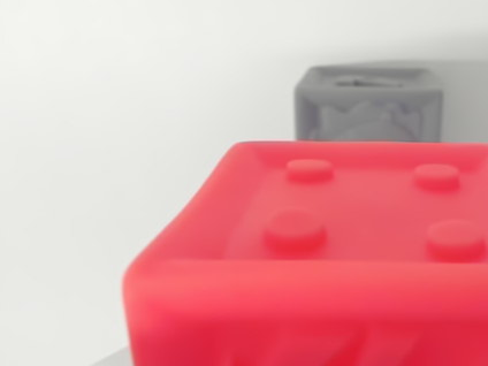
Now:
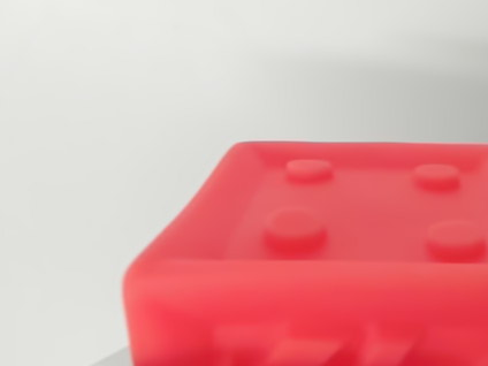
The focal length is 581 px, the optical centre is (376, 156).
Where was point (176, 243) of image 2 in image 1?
on the gripper
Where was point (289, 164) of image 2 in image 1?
moved
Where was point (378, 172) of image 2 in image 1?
moved
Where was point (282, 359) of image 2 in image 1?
moved
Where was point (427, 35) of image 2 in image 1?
out of view
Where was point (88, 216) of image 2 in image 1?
out of view
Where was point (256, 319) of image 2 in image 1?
moved
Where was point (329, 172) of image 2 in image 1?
moved
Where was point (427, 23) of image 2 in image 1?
out of view
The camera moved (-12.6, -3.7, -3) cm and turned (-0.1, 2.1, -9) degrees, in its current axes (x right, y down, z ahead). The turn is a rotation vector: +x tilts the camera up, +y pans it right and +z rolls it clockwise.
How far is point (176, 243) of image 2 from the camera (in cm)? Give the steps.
In image 1: it moves with the camera, so can't triangulate
Estimated depth ~ 7.2 cm
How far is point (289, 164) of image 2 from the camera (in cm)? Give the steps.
In image 1: it moved, so can't triangulate
Estimated depth ~ 9.4 cm
